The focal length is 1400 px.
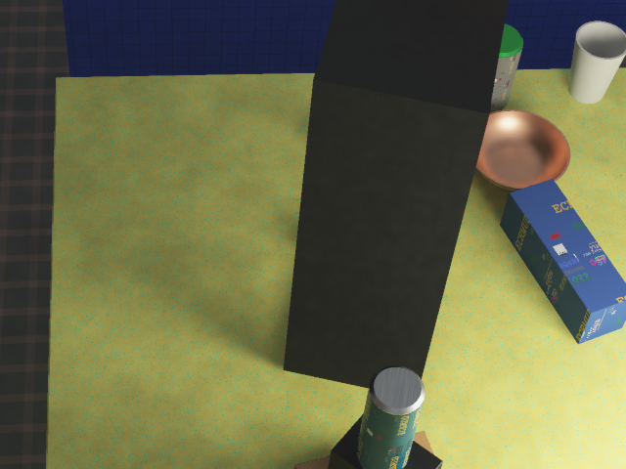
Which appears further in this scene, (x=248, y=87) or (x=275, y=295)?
(x=248, y=87)

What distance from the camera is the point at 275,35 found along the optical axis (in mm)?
2438

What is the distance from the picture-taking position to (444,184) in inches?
54.02

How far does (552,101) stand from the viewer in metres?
2.008

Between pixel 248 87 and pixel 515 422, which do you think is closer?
pixel 515 422

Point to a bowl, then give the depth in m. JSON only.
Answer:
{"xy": [521, 149], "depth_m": 1.942}

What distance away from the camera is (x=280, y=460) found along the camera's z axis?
1.630 meters

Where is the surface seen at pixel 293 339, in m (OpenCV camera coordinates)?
(-0.022, 0.124, 1.646)

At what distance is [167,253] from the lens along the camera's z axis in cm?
179.7

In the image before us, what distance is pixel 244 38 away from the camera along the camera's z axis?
7.994ft

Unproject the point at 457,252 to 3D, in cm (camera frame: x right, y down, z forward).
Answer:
(18.9, 2.4, 183.2)

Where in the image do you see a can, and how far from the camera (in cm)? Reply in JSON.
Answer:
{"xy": [389, 418], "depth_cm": 130.5}

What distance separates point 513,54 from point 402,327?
497 mm

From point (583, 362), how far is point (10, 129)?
1405mm

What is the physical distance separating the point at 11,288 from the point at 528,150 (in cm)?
103.6

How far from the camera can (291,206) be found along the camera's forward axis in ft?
6.096

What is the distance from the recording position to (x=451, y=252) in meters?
1.455

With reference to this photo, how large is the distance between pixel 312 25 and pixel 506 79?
585 mm

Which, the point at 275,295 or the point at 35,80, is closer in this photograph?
the point at 275,295
